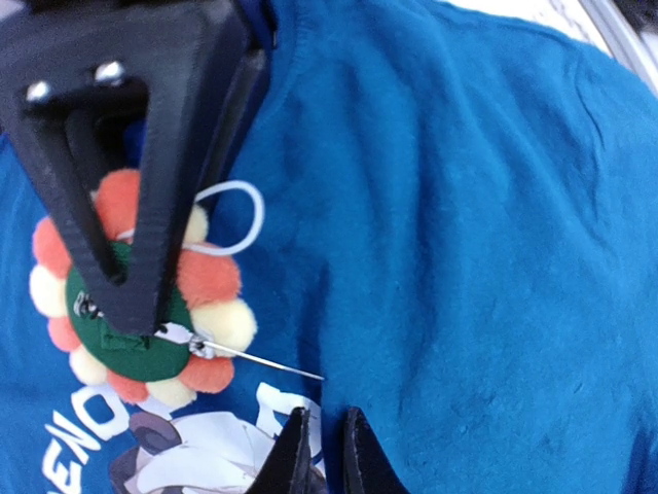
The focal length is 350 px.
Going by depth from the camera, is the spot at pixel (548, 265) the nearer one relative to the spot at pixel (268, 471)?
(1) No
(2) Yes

1

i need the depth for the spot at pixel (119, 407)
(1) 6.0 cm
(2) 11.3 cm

2

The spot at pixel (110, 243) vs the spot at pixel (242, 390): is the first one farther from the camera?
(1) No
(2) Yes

1

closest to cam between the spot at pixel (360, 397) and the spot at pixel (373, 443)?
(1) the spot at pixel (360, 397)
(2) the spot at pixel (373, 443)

2

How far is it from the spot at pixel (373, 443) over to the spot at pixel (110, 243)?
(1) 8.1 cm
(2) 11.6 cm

1

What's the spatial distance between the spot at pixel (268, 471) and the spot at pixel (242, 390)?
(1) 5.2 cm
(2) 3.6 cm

1

